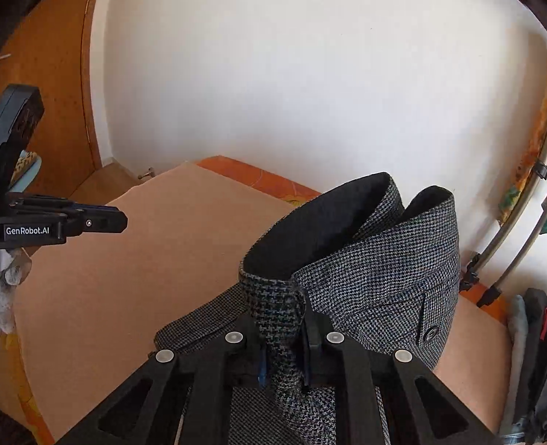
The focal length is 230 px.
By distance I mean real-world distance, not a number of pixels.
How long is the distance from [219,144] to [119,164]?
1096 mm

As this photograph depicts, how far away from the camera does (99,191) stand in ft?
3.316

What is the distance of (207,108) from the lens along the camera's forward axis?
52.1 cm

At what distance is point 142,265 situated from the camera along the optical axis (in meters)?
0.248

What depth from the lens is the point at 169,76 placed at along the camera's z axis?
54.7cm

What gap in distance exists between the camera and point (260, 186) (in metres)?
0.431

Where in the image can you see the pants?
(383, 259)

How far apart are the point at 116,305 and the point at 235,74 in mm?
490

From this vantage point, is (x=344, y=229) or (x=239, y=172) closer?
(x=344, y=229)

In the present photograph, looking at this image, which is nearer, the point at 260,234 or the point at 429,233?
the point at 429,233

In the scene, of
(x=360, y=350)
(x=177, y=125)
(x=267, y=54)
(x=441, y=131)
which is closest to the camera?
(x=360, y=350)

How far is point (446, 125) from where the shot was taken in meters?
0.242

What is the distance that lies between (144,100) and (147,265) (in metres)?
0.782

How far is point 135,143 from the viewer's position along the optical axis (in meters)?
0.899

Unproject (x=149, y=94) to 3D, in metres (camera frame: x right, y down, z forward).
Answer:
(-0.466, -0.487, 0.651)

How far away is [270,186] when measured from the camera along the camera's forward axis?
437 mm

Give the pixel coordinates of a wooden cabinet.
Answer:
[47, 102]

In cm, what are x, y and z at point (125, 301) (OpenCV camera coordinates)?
(-17.0, 8.7, 20.3)

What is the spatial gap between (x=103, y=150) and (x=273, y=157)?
4.597ft
